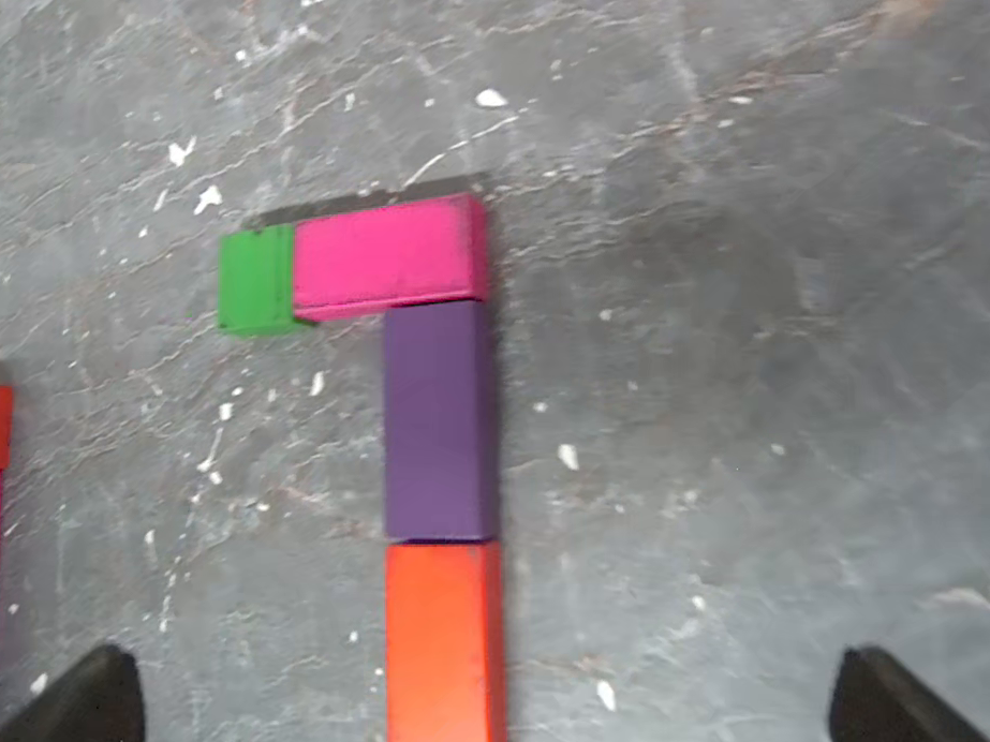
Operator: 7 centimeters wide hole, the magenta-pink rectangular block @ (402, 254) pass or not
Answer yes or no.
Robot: Yes.
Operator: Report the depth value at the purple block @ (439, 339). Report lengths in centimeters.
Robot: 20.3 centimeters.
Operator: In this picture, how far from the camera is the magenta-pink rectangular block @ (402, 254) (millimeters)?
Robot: 211 millimeters.
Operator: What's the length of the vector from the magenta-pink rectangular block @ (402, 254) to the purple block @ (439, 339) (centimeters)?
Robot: 2.6 centimeters.
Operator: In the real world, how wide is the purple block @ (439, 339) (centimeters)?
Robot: 3.2 centimeters.
